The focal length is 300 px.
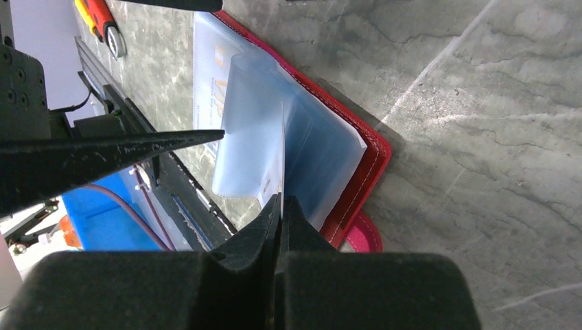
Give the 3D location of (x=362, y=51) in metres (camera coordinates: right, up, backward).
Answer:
(0.025, 0.043, -0.114)

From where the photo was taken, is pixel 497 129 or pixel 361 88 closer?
pixel 497 129

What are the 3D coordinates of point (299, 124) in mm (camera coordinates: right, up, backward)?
(2, 19, -146)

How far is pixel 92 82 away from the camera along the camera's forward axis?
0.578 meters

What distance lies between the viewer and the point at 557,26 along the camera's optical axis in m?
0.072

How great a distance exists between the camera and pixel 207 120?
0.689 feet

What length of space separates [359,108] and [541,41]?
6.1cm

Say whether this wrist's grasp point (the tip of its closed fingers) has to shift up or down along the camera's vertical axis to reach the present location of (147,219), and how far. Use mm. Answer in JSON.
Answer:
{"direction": "down", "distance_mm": 92}

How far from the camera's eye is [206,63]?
18.7 centimetres

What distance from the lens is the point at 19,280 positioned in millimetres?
862

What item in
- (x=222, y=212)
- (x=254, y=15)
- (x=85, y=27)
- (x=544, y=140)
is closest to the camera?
(x=544, y=140)

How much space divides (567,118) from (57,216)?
1534 mm

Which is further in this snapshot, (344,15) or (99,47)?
(99,47)

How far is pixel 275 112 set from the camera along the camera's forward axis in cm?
16.0

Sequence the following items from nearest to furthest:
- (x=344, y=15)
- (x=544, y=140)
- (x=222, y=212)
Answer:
(x=544, y=140) → (x=344, y=15) → (x=222, y=212)

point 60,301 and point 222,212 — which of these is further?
point 222,212

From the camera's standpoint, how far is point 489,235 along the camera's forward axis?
99 millimetres

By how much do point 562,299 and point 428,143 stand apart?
61 mm

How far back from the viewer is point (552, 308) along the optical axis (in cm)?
9.2

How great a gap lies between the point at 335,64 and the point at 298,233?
2.88 inches

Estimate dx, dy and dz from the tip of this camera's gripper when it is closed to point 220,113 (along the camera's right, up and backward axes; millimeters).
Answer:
(-43, 51, -43)

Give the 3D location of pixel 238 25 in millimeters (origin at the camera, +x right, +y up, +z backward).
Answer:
(-33, 77, -166)

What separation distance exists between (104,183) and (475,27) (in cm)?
71.3

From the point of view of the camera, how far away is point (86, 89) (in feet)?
2.099

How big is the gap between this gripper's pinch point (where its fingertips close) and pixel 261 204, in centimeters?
5.8

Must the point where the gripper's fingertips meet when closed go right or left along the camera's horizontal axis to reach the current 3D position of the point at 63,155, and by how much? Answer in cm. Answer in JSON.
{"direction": "left", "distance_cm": 6.8}

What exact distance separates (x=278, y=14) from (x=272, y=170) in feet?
0.280
